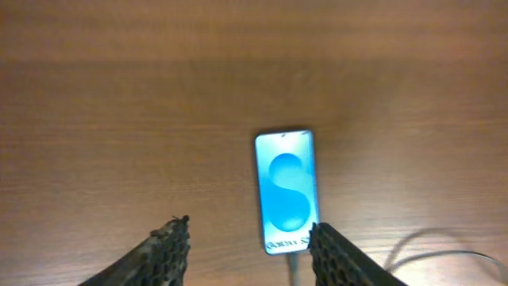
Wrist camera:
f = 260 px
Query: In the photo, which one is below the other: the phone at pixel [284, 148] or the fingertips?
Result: the fingertips
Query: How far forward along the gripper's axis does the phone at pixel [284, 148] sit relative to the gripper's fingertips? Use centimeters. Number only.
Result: 22.4
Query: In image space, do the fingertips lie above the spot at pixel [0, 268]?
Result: yes
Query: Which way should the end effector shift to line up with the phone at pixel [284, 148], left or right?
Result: right
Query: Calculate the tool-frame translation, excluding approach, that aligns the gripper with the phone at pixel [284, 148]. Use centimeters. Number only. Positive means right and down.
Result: 3.9, 7.9
